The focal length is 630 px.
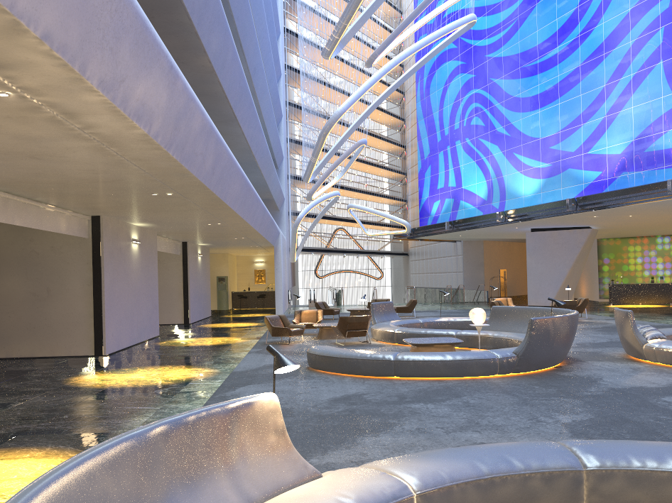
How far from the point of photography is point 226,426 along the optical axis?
382 cm

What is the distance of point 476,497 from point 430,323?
15.1 meters

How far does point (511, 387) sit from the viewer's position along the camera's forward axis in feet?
31.6

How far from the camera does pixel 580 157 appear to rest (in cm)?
2744

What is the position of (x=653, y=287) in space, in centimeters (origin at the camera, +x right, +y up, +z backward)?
(1602, -184, -3198)

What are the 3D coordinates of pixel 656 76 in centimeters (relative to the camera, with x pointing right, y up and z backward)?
(1182, 645, -2373)

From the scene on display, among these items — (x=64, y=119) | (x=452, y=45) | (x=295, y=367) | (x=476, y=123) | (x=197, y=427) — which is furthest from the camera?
(x=452, y=45)

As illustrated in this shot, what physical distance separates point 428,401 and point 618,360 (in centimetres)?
550

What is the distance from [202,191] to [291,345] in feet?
19.7

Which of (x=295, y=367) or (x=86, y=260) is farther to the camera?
(x=86, y=260)

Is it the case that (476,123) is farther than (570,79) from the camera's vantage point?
Yes

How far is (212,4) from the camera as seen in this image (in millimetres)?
10960

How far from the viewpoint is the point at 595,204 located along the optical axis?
25592mm

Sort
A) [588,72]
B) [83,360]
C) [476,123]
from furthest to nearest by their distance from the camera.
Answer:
[476,123] > [588,72] > [83,360]

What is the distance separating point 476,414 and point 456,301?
4048 cm

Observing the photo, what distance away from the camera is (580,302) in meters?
24.1

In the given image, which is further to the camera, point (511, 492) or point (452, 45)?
point (452, 45)

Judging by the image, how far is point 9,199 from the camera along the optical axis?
37.1 feet

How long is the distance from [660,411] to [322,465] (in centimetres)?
459

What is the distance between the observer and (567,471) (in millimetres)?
4458

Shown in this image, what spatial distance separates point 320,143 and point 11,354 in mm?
13729

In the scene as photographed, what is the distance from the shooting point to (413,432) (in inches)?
275

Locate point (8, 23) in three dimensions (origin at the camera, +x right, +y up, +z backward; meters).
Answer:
(-2.12, 1.47, -4.09)
